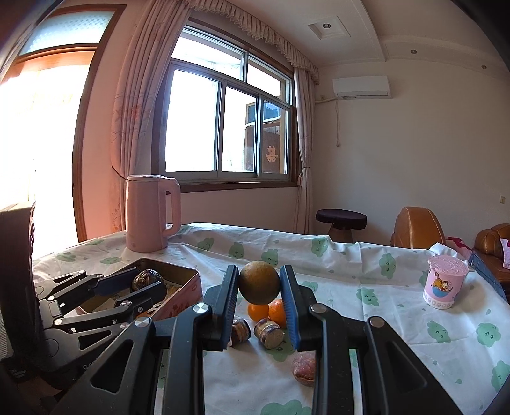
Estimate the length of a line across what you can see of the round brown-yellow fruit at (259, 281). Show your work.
Physical size ≈ 2.7 cm
Edge pixels: (259, 260), (259, 304)
Apparent size = 304 - 260 = 44 px
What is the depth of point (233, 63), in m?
1.530
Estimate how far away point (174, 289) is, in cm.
33.4
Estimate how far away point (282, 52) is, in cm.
166.6
